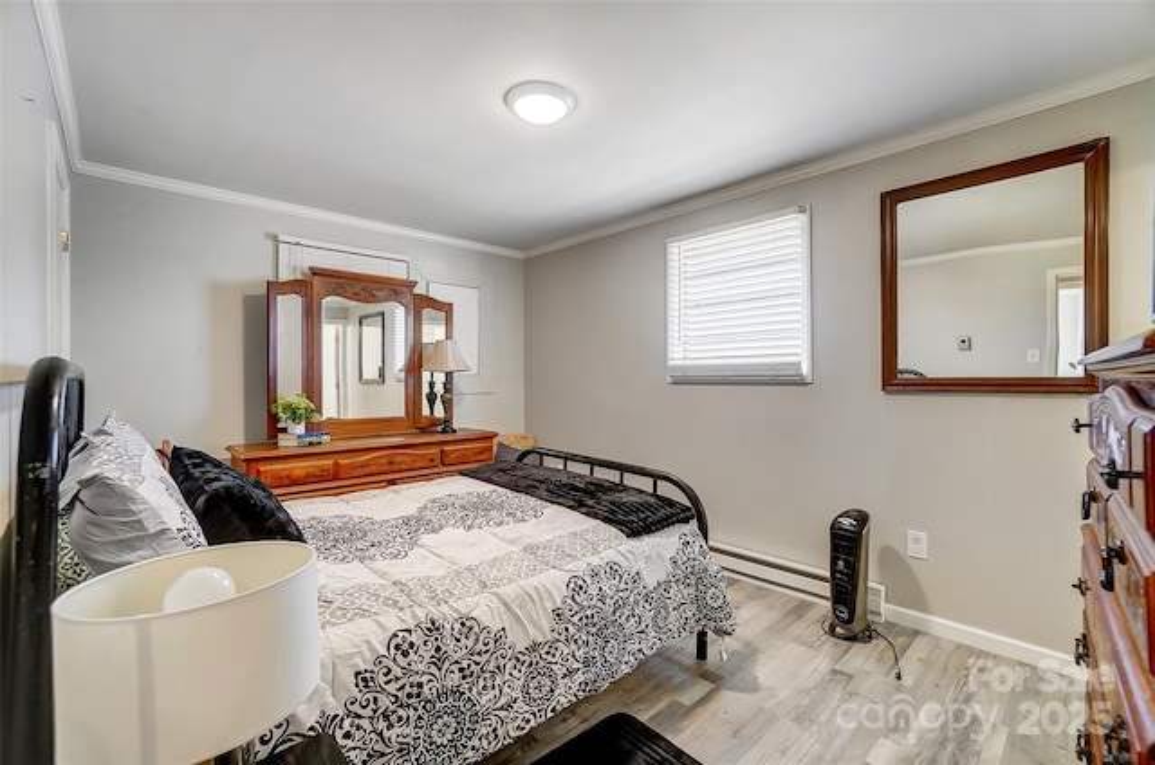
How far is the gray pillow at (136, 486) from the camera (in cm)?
96.3
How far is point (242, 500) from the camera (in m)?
1.312
